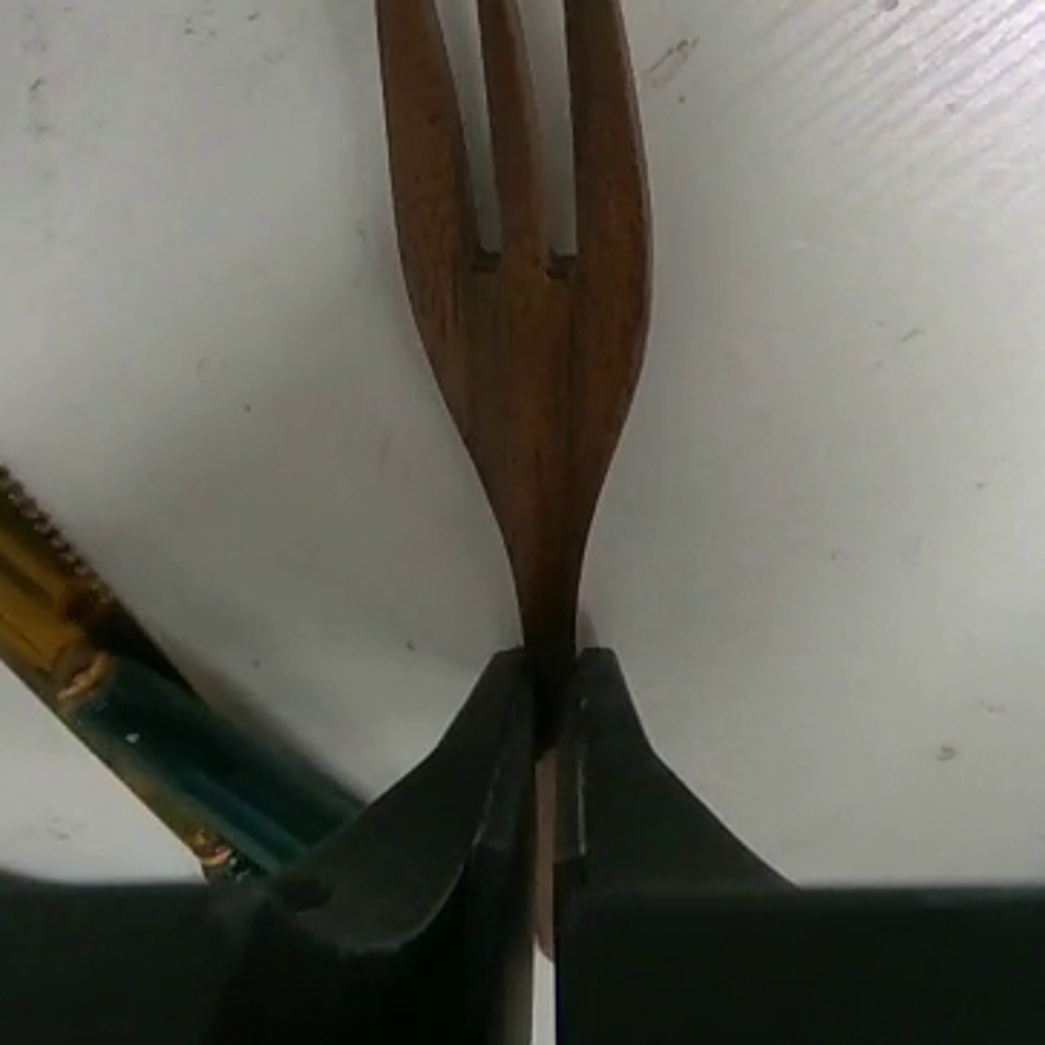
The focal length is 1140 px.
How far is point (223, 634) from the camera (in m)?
0.147
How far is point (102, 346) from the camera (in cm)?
11.9
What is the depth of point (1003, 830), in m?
0.182
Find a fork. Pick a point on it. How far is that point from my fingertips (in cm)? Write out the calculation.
Where the fingertips would meet: pixel (561, 674), depth ≈ 14.9 cm
Fork: pixel (534, 332), depth ≈ 11.4 cm
Ahead = object depth − fingertip depth = 11.4 − 14.9 = -3.5 cm
Right of the fingertips ≈ -0.2 cm
Down from the fingertips ≈ -3.9 cm
Straight-line distance = √(ahead² + right² + down²) = √((-3.5)² + (-0.2)² + (-3.9)²) = 5.2 cm
